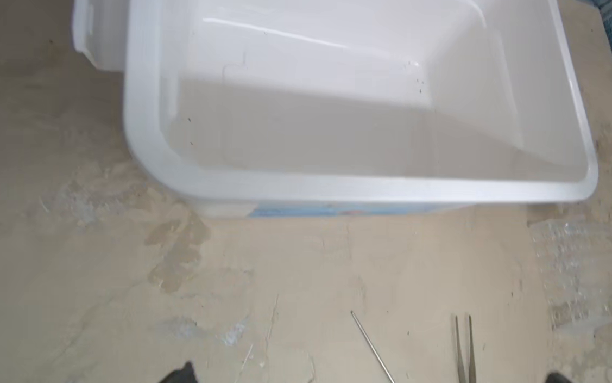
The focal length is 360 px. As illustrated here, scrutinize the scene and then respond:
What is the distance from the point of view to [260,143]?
0.362m

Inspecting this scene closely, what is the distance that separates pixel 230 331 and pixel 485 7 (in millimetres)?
383

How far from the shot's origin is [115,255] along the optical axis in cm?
31.2

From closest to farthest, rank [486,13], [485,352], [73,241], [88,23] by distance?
[88,23], [73,241], [486,13], [485,352]

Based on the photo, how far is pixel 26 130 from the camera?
0.315m

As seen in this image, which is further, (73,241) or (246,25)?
(246,25)

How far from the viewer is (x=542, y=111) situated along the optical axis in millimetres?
296

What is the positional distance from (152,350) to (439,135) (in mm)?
349

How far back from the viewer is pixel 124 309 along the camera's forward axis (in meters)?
0.304

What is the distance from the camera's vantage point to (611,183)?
535mm

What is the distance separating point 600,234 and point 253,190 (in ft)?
1.901

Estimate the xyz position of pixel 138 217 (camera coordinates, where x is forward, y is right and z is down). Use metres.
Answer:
(0.322, -0.130, 0.019)

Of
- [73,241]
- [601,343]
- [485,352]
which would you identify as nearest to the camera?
[73,241]

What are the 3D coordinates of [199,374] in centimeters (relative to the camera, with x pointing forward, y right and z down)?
(30.7, -8.0, 13.3)

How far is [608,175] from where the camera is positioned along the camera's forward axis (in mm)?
537

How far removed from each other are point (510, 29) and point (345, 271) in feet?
0.910

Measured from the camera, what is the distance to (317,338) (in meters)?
0.339

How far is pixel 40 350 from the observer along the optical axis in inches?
11.25

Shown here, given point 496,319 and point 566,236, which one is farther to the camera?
point 566,236

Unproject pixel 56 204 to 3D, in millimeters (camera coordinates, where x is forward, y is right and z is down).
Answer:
(309, -181, 9)

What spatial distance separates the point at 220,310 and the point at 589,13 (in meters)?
0.830

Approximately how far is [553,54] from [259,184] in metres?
0.285
